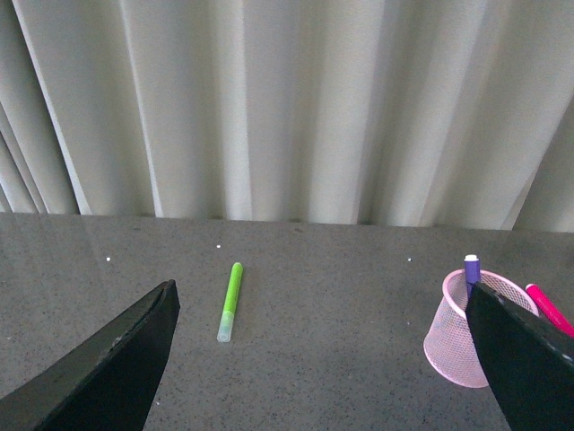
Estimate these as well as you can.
What's the distance to the point at (371, 130) from the camera position? Give it in centimeters. A rough figure will do. Just the number.
57
What's the camera's distance to the point at (239, 102)? Give it in centimeters. A rough figure will do. Just the number.
53
Pick the nearer of the point at (204, 327) and the point at (516, 156).
point at (204, 327)
Give me the depth of the point at (78, 220). Give it in centimeters. A rough figure will do. Just the number.
63
What distance separates the point at (117, 174) from the camera? Give it in centimeters. A rough figure will do. Just the number.
64
depth of the point at (229, 179)
Give it in centimeters. A rough figure will do. Just the number.
62
How far are the point at (516, 156) and the point at (117, 174) from each other? Give it in centimeters. A rough figure will do. Just the number.
68
